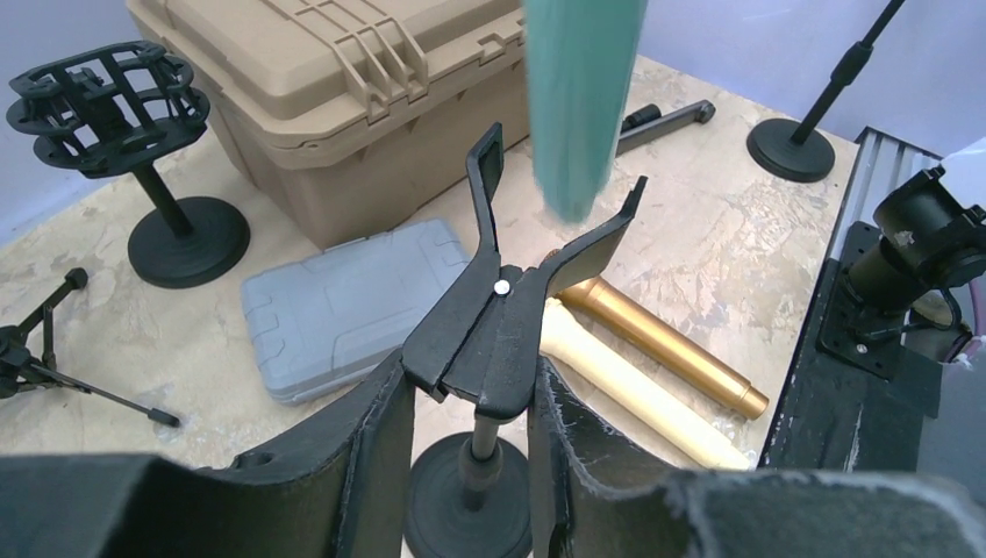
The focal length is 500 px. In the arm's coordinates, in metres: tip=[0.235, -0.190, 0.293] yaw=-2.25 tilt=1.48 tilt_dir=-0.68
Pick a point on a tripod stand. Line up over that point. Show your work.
Tripod stand: at (29, 372)
Going straight down, the gripper lands at: (473, 365)
Error right in the image ≈ -0.335 m
Error up in the image ≈ 0.097 m
Image right, in the arm's axes = (cos(yaw), sin(yaw)) = (cos(-2.25), sin(-2.25)) = (-0.628, -0.778)
Image up, in the arm's axes = (-sin(yaw), cos(yaw)) = (0.778, -0.628)
Move = error right × image right + error up × image up = -0.335 × (-0.628, -0.778) + 0.097 × (0.778, -0.628) = (0.286, 0.200) m
Goal = tip + move = (0.235, -0.190) + (0.286, 0.200) = (0.521, 0.010) m
Distance to move = √(0.286² + 0.200²) = 0.349 m
Already lined up (within 0.02 m)? 0.349 ≥ 0.02, so no
